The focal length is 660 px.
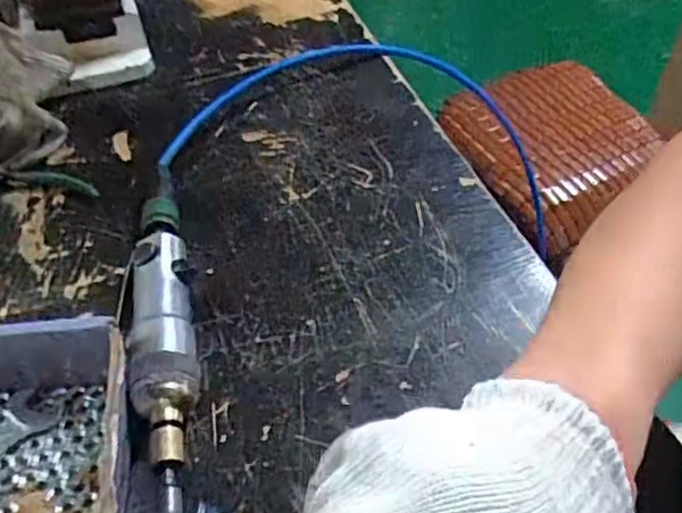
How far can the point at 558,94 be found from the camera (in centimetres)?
112.2

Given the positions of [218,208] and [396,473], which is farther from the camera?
[218,208]

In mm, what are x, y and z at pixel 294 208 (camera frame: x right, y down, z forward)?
(-38, -40, 553)

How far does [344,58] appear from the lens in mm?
674

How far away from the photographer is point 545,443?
0.661ft

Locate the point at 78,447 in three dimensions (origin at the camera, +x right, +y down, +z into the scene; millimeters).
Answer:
(-158, 116, 415)

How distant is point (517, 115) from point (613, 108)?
0.528 ft

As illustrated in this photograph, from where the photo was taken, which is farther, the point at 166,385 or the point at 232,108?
the point at 232,108

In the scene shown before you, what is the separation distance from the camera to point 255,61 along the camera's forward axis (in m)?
0.709

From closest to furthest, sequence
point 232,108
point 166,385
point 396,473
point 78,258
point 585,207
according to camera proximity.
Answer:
point 396,473, point 166,385, point 78,258, point 232,108, point 585,207

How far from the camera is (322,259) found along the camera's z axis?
0.512 metres

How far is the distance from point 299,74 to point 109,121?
0.620 feet

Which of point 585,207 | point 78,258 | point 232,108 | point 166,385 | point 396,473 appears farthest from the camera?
point 585,207

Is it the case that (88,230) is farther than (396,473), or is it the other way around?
(88,230)

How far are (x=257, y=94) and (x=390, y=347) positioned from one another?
0.323m

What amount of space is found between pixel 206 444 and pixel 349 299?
14.1 cm

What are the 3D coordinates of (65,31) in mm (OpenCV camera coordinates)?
(-271, -222, 665)

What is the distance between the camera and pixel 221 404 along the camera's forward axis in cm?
43.7

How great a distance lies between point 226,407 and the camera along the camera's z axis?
0.435 metres

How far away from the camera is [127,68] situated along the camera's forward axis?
0.678 metres

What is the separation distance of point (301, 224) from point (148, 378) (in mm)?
184

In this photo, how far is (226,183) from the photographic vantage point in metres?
0.582

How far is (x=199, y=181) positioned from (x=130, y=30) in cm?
21.8
